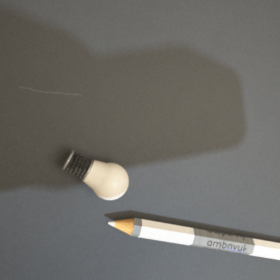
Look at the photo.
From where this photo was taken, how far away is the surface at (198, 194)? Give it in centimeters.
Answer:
20.5 cm
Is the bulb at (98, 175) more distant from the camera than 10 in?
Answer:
nope
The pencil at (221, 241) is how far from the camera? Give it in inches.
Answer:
7.9 in
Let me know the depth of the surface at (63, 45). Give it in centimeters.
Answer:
18.4 cm
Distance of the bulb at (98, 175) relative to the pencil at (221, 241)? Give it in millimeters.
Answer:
82 mm
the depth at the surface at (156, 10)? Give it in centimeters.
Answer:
18.9 cm
